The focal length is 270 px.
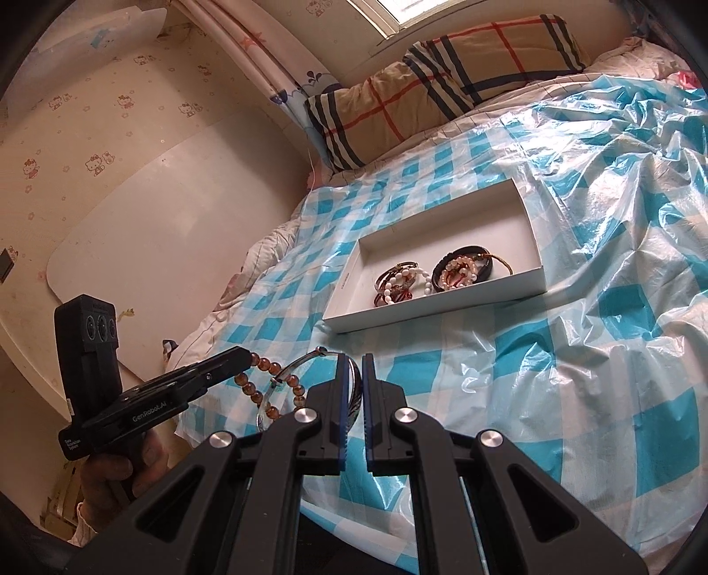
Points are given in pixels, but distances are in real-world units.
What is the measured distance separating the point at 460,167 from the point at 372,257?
0.313 m

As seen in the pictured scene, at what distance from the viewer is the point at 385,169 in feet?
2.874

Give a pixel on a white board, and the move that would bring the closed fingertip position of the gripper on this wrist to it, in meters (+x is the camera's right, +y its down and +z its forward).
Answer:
[155, 199], offset (-0.747, -0.398, 0.635)

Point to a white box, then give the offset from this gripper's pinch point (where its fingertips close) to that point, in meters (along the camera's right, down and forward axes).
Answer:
(527, 212), offset (0.193, -0.132, 0.124)

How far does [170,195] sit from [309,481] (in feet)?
3.482

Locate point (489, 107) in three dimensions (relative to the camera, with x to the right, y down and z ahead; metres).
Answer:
(0.421, -0.597, 0.627)

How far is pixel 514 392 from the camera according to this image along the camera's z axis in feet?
0.548

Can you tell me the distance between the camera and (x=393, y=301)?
36.6cm

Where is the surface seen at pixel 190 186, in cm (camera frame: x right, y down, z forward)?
(-66.2, -44.2, 88.0)

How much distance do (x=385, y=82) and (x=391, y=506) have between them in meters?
1.177

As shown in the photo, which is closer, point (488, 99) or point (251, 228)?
point (488, 99)

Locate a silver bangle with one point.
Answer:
(298,362)

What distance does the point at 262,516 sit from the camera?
1.59 inches

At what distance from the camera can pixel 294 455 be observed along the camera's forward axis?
2.46 inches

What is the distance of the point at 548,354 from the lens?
0.173 metres

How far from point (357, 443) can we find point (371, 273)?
30.2 cm

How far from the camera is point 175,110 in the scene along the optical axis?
825mm

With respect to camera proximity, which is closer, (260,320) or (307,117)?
(260,320)

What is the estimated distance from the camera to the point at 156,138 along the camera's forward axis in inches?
30.07

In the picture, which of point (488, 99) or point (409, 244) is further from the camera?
point (488, 99)
